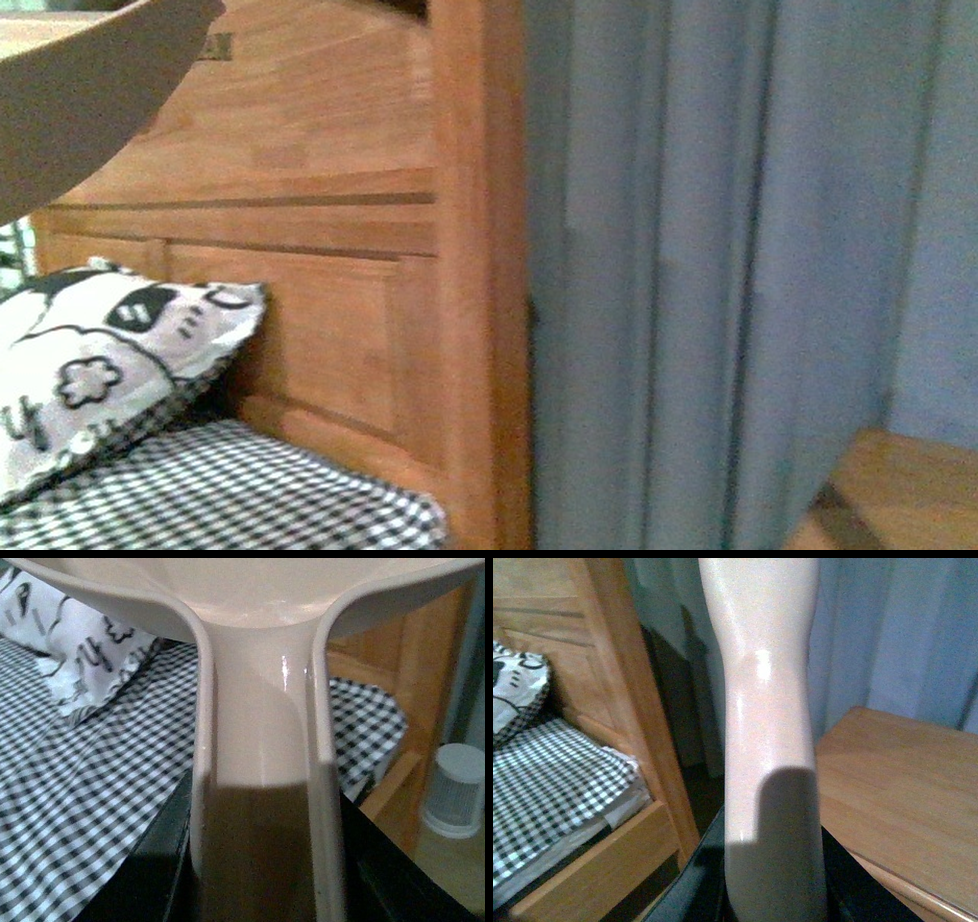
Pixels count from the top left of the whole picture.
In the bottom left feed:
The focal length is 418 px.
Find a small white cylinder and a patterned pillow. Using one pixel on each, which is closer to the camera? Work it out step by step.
Small white cylinder: pixel (460, 786), depth ~ 119.2 cm
Patterned pillow: pixel (55, 625), depth ~ 74.7 cm
Compare the depths: 74.7 < 119.2
Closer: patterned pillow
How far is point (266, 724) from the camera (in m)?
0.098
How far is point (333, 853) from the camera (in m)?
0.073
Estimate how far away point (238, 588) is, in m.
0.166
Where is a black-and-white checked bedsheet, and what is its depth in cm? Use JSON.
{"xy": [19, 755], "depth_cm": 60.9}
